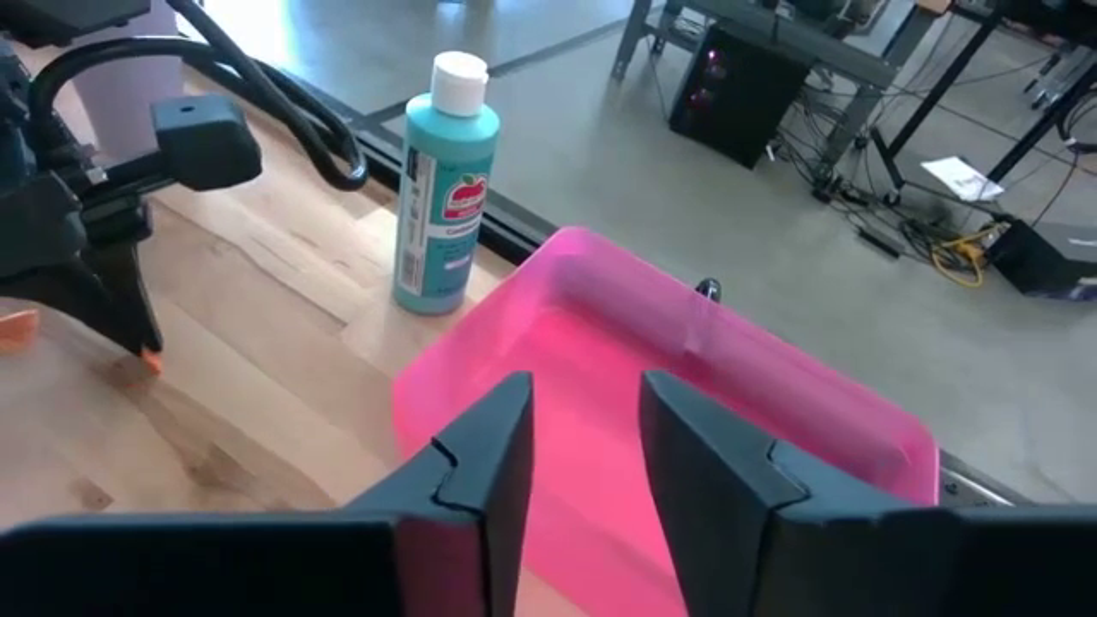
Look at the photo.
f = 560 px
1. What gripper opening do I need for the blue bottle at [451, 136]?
46 mm
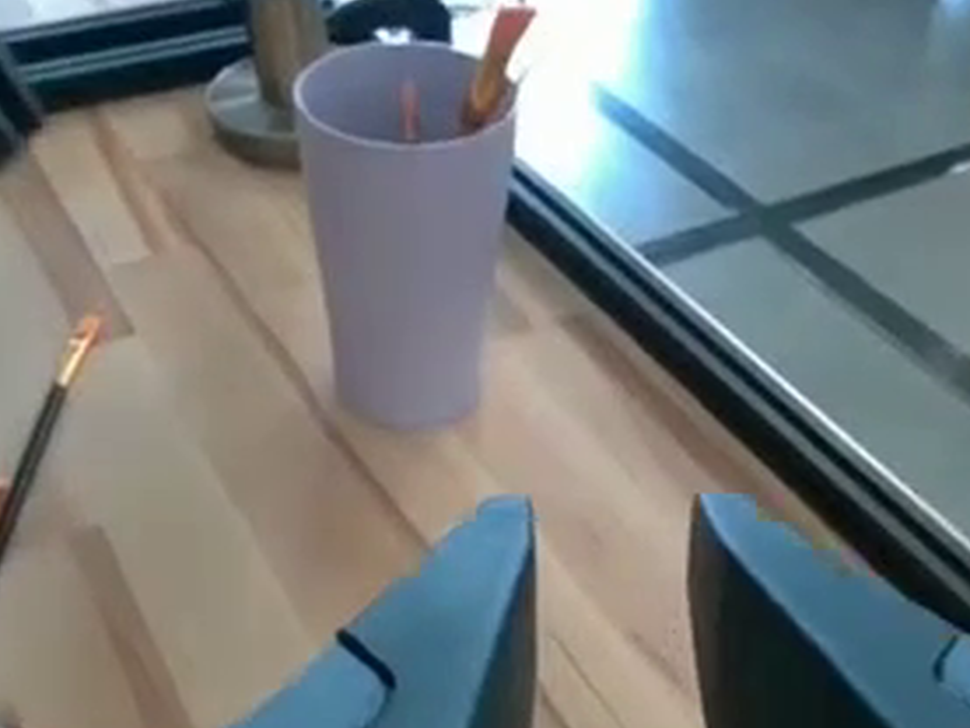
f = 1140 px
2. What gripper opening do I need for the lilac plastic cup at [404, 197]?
63 mm
